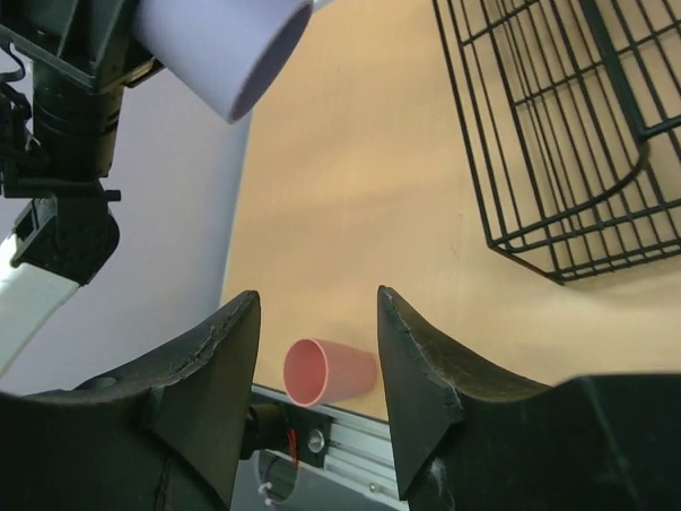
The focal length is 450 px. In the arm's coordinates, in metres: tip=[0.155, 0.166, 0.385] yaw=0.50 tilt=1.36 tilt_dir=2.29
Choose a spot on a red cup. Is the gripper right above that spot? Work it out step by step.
Red cup: pixel (312, 372)
Spot straight below the gripper: (625, 374)
Error right in the picture ~ -0.323 m
Error up in the picture ~ 0.024 m
Picture right, in the arm's axes = (cos(yaw), sin(yaw)) = (cos(0.50), sin(0.50)) = (0.878, 0.479)
Picture up, in the arm's axes = (-sin(yaw), cos(yaw)) = (-0.479, 0.878)
Move = error right * picture right + error up * picture up = -0.323 * (0.878, 0.479) + 0.024 * (-0.479, 0.878) = (-0.295, -0.134) m
Goal = tip + move = (0.155, 0.166) + (-0.295, -0.134) = (-0.140, 0.032) m
Distance to move = sqrt((-0.295)**2 + (-0.134)**2) = 0.324 m
Lined up (within 0.02 m)? 0.324 >= 0.02, so no
